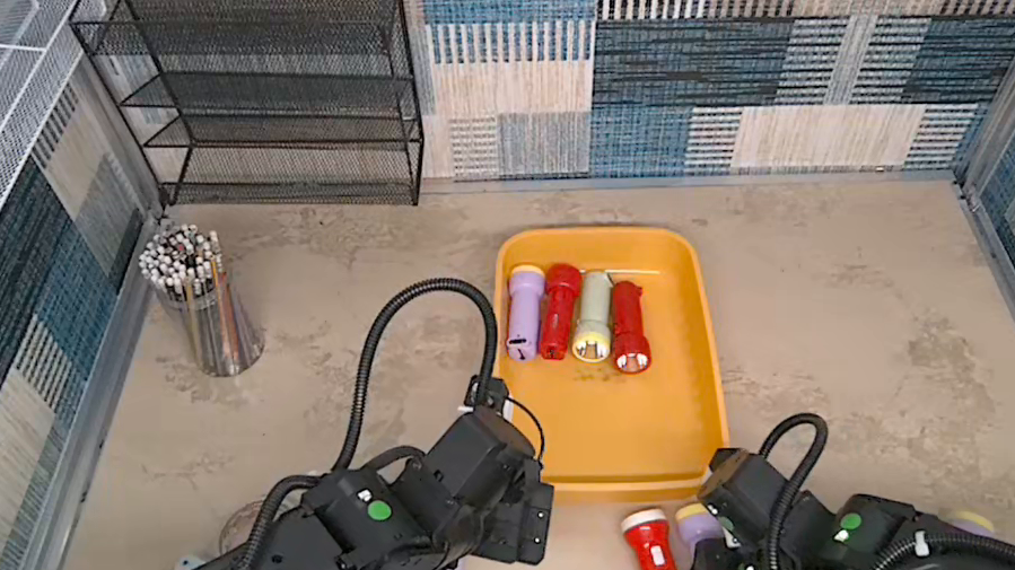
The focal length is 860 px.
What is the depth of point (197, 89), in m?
1.129
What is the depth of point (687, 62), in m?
1.118
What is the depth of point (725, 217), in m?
1.190
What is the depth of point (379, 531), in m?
0.553
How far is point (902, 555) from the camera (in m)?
0.579
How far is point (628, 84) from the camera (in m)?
1.145
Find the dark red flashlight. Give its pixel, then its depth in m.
(562, 281), 1.067 m
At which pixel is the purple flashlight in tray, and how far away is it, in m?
(526, 339), 1.016 m
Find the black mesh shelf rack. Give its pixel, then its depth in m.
(248, 78), 1.114 m
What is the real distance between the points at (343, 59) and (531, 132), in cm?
27.2
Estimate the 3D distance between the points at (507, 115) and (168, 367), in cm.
54.2
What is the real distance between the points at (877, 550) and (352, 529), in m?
0.359
